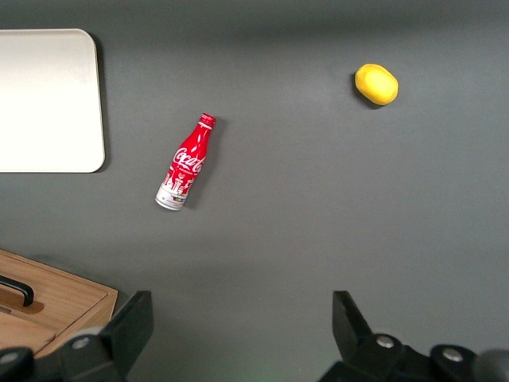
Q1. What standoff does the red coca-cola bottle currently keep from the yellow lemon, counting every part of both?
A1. 26.4 cm

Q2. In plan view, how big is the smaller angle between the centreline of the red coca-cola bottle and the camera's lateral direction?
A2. 63 degrees

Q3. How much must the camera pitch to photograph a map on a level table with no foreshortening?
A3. 10 degrees

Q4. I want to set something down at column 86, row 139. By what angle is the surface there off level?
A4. 0 degrees

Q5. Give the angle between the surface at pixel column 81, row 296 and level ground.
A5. 87 degrees

